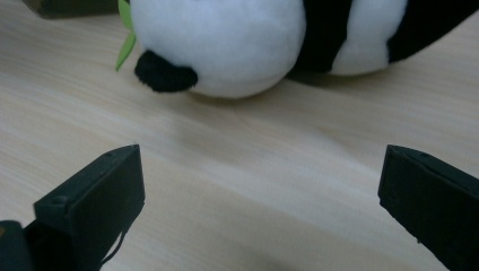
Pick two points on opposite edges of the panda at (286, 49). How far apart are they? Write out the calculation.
True span: about 17.5 cm
Edge pixels: (142, 49), (421, 49)
Span in the image = 421 - 142 = 279 px
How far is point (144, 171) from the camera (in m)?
0.165
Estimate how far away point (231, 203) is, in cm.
15.2
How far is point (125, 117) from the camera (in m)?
0.189
